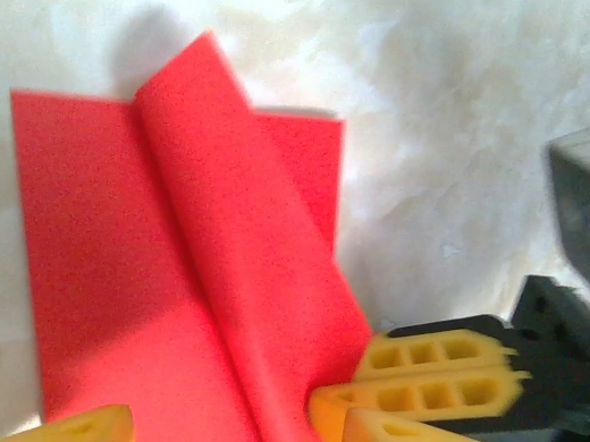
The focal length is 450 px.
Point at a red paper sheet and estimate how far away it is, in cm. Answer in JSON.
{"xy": [127, 334], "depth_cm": 11.0}
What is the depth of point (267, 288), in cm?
12.0
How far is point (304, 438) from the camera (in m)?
0.147
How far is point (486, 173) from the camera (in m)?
0.217
